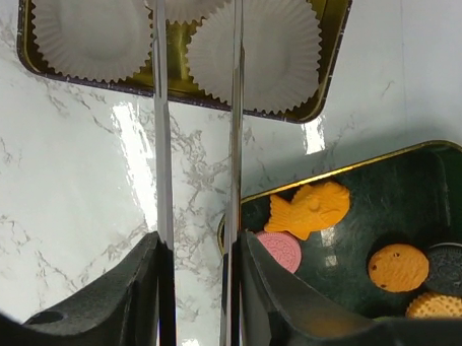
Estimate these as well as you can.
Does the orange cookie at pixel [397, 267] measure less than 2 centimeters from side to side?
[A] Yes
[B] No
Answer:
B
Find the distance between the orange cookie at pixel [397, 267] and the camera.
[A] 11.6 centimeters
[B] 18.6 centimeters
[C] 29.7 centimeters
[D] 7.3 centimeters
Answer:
C
